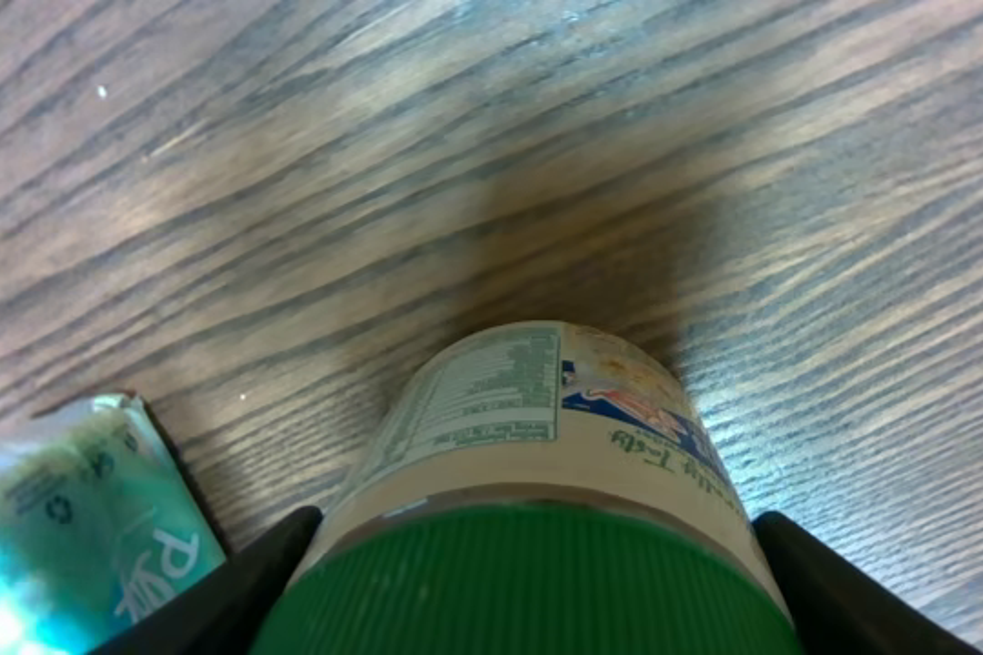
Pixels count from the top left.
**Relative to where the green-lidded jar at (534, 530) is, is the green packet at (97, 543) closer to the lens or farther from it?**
Farther

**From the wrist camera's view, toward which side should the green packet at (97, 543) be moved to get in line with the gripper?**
Right

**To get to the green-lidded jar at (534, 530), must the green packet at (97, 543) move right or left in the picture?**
Right

